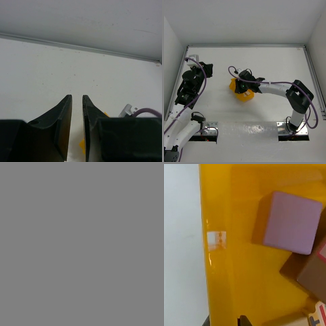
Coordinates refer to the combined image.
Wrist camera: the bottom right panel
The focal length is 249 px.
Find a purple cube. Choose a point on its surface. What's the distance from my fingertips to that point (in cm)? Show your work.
Where the fingertips would meet: pixel (226, 320), depth ≈ 14.9 cm
Purple cube: pixel (289, 222), depth ≈ 15.6 cm
Ahead = object depth − fingertip depth = 15.6 − 14.9 = 0.7 cm
Right of the fingertips ≈ 4.0 cm
Down from the fingertips ≈ -6.0 cm
Distance = √(ahead² + right² + down²) = √(0.7² + 4.0² + (-6.0)²) = 7.2 cm
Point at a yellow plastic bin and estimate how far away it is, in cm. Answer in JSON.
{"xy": [220, 254], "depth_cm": 9.8}
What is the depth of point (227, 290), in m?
0.099
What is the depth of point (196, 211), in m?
0.226
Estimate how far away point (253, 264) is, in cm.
18.4
